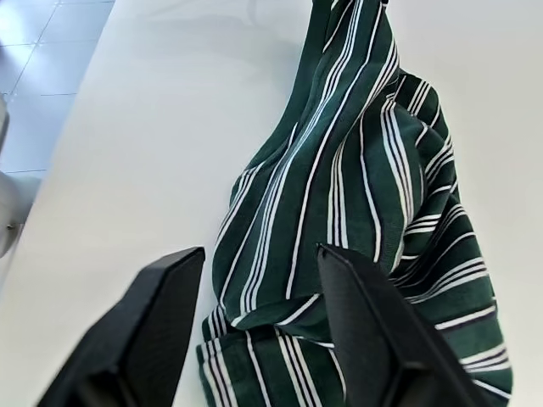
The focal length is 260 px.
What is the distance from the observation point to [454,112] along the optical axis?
24.6 centimetres

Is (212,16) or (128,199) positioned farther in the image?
(212,16)

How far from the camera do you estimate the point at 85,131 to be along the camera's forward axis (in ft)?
0.81

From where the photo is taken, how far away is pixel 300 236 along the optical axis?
0.516 ft

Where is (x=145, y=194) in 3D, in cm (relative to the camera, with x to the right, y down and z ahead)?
(-10.5, -2.1, 21.8)

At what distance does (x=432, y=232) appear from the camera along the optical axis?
0.599 feet

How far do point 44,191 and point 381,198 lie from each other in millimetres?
271

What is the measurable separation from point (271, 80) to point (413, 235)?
0.21 metres

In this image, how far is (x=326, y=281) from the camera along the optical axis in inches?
3.65

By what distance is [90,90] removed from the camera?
0.27 meters

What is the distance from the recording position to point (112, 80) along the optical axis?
275 millimetres

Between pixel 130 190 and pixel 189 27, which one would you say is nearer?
pixel 130 190

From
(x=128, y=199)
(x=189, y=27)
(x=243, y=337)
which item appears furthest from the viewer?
(x=189, y=27)

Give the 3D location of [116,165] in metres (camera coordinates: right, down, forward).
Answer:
(-0.136, -0.048, 0.229)

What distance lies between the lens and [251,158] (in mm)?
229

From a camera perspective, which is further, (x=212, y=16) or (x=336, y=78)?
(x=212, y=16)

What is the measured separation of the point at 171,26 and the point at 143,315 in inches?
14.52

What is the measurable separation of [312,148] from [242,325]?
4.77 inches

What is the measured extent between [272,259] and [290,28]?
297 millimetres

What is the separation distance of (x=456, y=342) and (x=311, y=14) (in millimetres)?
295

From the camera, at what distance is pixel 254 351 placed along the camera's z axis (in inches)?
6.01

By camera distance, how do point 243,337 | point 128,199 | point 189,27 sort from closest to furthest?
point 243,337
point 128,199
point 189,27

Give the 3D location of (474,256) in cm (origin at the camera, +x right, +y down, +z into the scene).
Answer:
(13.3, 2.4, 16.7)
